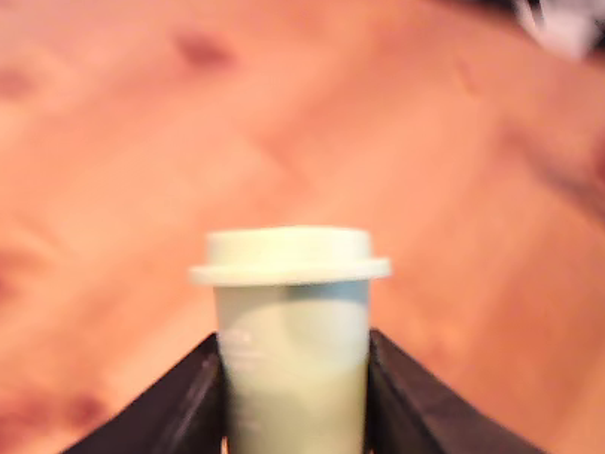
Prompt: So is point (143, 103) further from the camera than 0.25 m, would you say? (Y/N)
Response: Y

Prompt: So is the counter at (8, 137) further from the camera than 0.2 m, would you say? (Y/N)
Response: Y

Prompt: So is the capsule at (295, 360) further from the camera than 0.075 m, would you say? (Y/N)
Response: Y

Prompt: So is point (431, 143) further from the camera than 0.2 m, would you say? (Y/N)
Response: Y

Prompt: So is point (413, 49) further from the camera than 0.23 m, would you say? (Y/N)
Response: Y

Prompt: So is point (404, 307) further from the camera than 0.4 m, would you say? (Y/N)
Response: N

